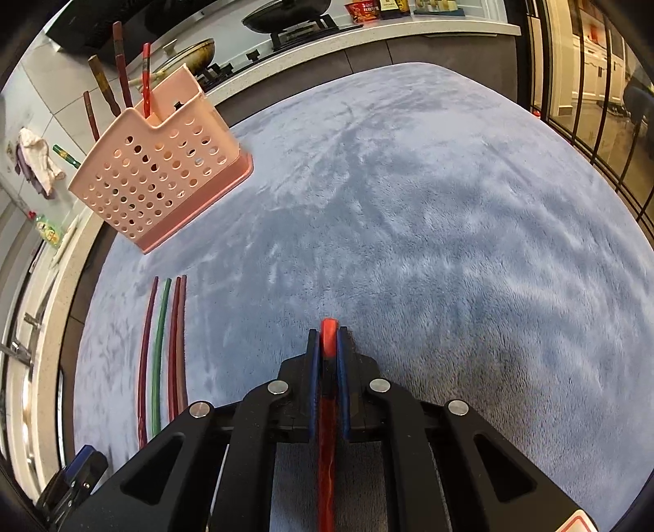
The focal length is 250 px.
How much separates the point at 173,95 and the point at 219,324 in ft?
0.800

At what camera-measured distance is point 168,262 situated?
0.225 metres

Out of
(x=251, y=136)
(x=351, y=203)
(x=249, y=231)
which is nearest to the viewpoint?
(x=351, y=203)

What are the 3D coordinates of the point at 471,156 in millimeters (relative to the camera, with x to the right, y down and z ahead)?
(104, -87, 149)

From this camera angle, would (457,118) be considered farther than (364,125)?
No

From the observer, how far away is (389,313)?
0.119m

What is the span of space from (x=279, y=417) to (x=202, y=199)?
245mm

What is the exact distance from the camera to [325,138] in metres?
0.225

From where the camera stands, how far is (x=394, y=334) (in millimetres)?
113

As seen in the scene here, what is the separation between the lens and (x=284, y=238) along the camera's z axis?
171 millimetres

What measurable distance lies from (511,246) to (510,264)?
0.036 feet

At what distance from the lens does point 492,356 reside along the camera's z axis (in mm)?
90

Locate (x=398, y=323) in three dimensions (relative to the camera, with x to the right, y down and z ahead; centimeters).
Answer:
(3.3, 2.3, 11.5)

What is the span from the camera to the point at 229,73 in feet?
1.777

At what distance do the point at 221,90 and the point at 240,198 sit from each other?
19.86 inches

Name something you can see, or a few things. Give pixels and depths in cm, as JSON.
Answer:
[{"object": "mat", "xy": [429, 213], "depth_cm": 13.8}, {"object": "red chopstick", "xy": [328, 429], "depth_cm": 9.9}]

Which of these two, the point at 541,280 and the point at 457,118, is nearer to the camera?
the point at 541,280

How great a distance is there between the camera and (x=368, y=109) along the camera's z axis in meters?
0.232
